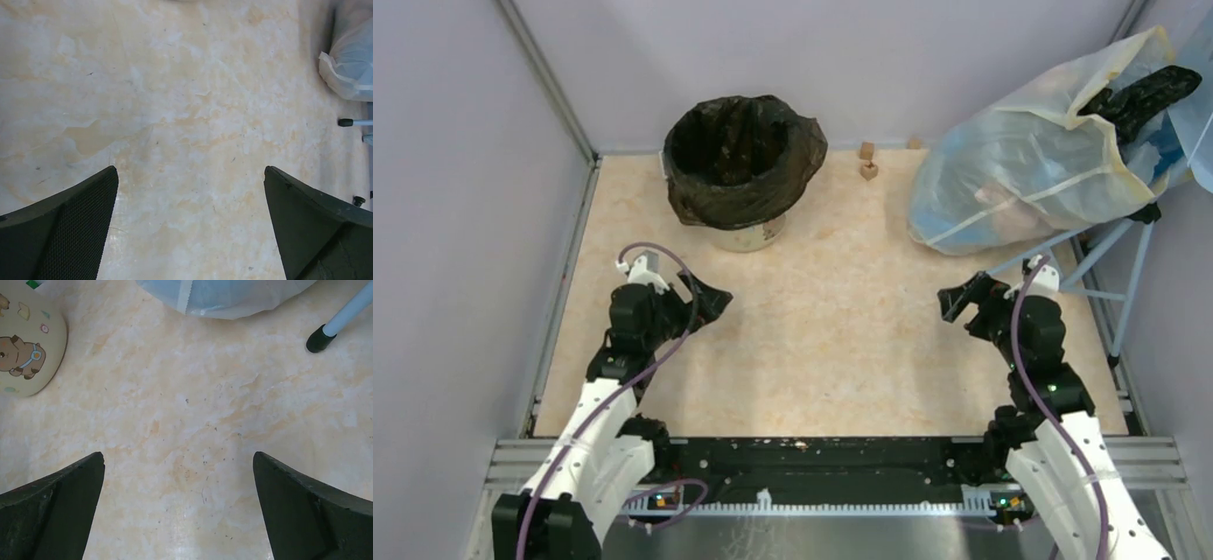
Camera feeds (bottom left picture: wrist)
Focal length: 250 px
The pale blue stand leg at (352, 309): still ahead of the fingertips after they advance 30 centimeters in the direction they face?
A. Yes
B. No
B. No
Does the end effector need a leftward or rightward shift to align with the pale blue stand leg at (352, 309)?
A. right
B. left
A. right
